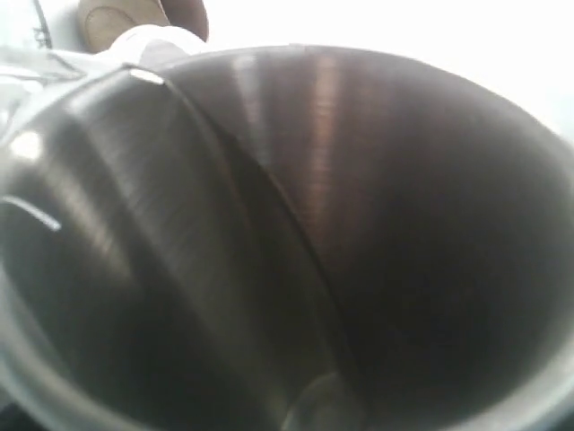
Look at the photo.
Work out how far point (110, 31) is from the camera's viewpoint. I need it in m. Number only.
0.320
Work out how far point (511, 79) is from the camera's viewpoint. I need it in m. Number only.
0.538
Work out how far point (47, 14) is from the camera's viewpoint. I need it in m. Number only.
0.309
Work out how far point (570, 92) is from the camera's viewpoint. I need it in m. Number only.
0.514
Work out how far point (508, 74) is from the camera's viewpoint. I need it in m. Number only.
0.541
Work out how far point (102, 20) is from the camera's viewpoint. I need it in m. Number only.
0.320
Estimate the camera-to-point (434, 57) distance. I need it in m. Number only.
0.575
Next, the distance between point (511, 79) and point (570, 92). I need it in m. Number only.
0.064
